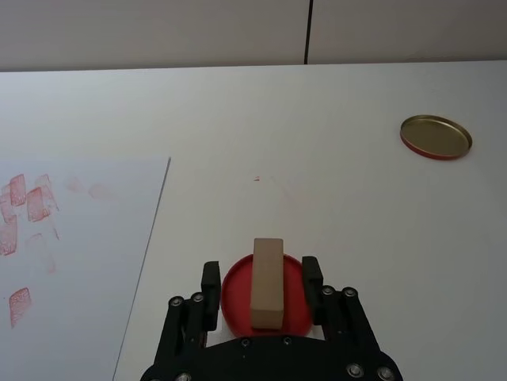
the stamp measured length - 5cm
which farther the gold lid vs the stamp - the gold lid
